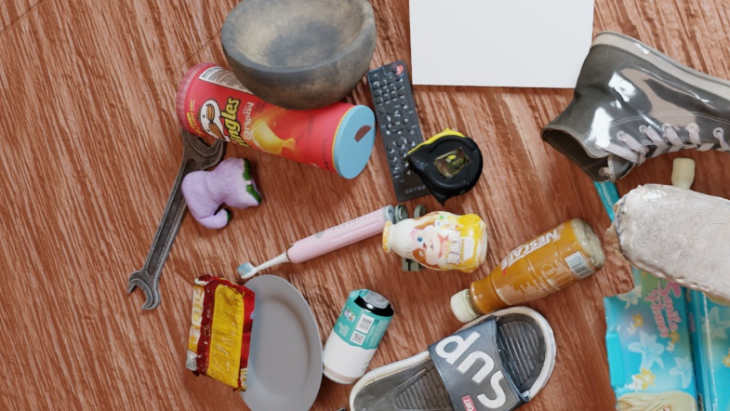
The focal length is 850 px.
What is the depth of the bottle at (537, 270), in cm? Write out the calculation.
Edges: (451, 310), (598, 236)
True size ≈ 16.9 cm
Size in pixels = sqrt((598 - 451)^2 + (310 - 236)^2) = 165 px
Depth = focal length * true size / size in pixels = 850 * 16.9 / 165 = 87.1 cm
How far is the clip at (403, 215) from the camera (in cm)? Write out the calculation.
Edges: (416, 204), (416, 271)
True size ≈ 7.4 cm
Size in pixels = 271 - 204 = 67 px
Depth = focal length * true size / size in pixels = 850 * 7.4 / 67 = 93.9 cm
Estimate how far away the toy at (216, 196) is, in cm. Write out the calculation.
Edges: (187, 207), (254, 181)
True size ≈ 8.7 cm
Size in pixels = sqrt((254 - 187)^2 + (207 - 181)^2) = 72 px
Depth = focal length * true size / size in pixels = 850 * 8.7 / 72 = 102.7 cm
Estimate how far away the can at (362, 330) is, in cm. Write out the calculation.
Edges: (377, 292), (333, 381)
True size ≈ 11.2 cm
Size in pixels = sqrt((377 - 333)^2 + (381 - 292)^2) = 99 px
Depth = focal length * true size / size in pixels = 850 * 11.2 / 99 = 96.2 cm
